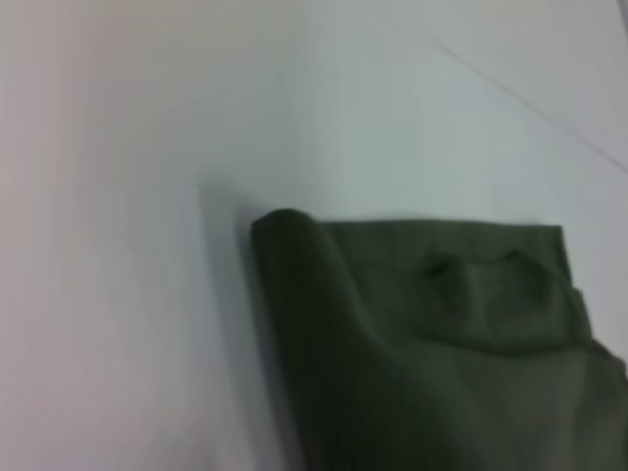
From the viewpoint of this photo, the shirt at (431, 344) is two hundred seventy-five millimetres away.
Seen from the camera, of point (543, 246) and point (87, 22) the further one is point (543, 246).
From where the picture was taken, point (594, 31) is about six hundred forty-seven millimetres away.
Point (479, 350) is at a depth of three hundred three millimetres.
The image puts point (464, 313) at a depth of three hundred four millimetres.
